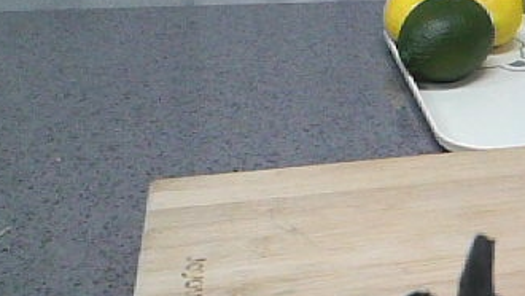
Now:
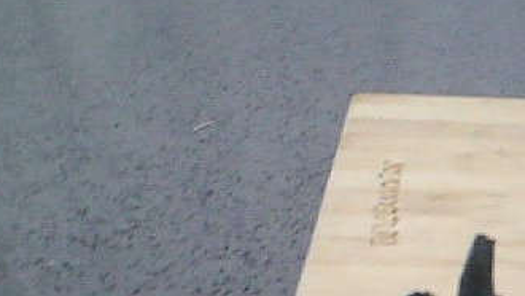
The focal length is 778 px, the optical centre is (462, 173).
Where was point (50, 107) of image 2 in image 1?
out of view
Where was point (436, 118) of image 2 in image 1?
[233, 200]
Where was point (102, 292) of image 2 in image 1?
out of view
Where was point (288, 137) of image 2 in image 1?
[92, 233]
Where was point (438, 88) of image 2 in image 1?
[235, 153]
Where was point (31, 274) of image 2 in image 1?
out of view
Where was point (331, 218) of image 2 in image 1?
out of view
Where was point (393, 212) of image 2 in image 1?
out of view
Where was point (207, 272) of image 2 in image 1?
out of view
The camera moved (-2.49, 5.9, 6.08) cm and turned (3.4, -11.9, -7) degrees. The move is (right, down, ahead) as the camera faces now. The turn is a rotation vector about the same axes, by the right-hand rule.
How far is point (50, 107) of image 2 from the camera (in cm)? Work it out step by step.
Match in image 1: out of view, so can't triangulate
Depth ≈ 42.7 cm
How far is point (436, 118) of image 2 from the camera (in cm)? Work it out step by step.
Match in image 1: (233, 200)
Lens distortion: small
With the camera's turn undone = (233, 200) rotated by (-3.4, 11.9, 7) degrees = (396, 227)
Shift in y = 227 − 118 = 109 px
Pixels from centre = 227 − 173 = 54 px
Depth = (focal length × move down − pixels from centre × move ahead) / shift = (778 × 5.9 − 54 × 6.08) / 109 = (4590.2 − 328.32) / 109 = 4261.88 / 109 = 39.1 cm
